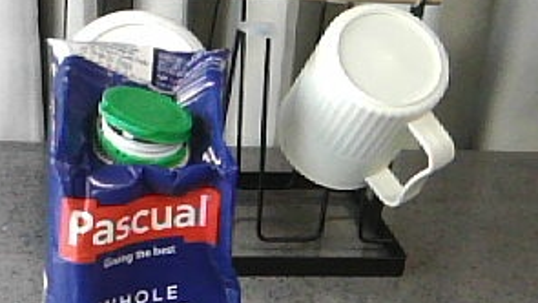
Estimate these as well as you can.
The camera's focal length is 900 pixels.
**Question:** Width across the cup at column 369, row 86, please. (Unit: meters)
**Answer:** around 0.097 m

